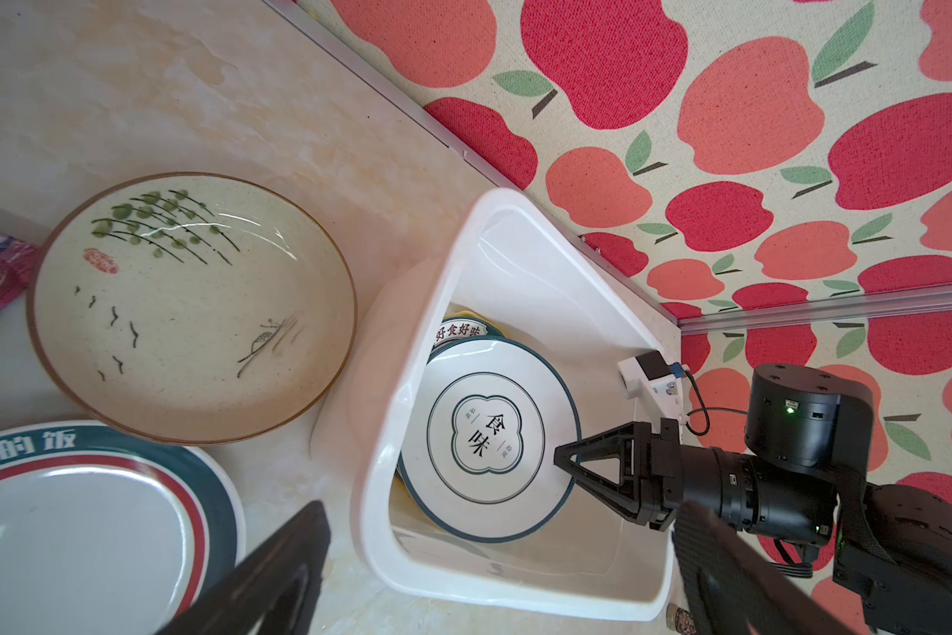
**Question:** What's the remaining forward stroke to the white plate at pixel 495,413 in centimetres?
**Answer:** Still 19.3 centimeters.

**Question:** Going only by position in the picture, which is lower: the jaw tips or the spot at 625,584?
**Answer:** In the picture, the spot at 625,584 appears lower than the jaw tips.

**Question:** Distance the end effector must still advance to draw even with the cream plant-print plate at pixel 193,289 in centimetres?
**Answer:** Looks like 17.6 centimeters.

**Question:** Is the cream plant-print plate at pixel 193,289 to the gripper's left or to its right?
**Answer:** Pretty sure it's left.

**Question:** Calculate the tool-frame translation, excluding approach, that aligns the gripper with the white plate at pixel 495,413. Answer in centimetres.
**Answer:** The gripper should go 0.8 centimeters to the left and 13.8 centimeters down.

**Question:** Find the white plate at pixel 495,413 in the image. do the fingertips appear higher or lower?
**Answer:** The fingertips are lower in the image.

